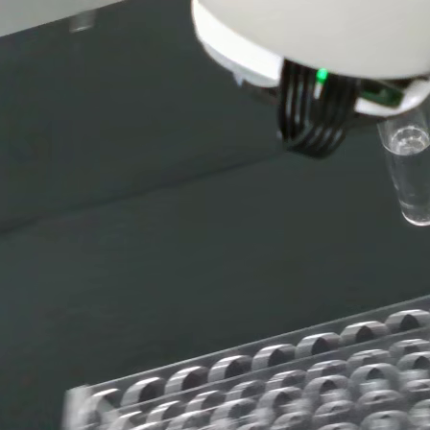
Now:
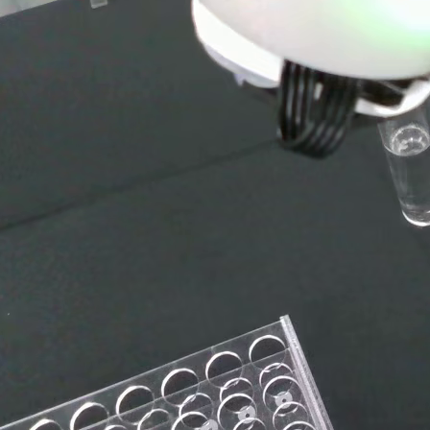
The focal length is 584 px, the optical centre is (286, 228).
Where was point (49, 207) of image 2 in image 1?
[246, 159]
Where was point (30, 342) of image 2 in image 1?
[235, 281]
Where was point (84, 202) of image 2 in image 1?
[279, 155]
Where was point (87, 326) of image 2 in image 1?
[289, 271]
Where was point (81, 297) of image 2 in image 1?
[281, 243]
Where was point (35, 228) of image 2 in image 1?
[233, 178]
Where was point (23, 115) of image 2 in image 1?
[216, 73]
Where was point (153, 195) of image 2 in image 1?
[345, 152]
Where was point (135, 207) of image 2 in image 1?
[329, 163]
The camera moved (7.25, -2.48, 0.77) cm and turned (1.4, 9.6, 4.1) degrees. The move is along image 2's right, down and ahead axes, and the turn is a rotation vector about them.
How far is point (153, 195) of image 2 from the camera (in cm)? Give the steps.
Match in image 1: (345, 152)
Lens distortion: small
Without the rotation = (345, 152) rotated by (-1.4, -9.6, -4.1) degrees = (242, 166)
Parallax in x = 242 − 153 = 89 px
Pixels from centre = 242 − 286 = -44 px
Depth = (focal length × move right − pixels from centre × move ahead) ÷ parallax = (584 × 7.25 − (-44) × 0.77) ÷ 89 = (4234 − (-33.88)) ÷ 89 = 4267.88 ÷ 89 = 48.0 cm
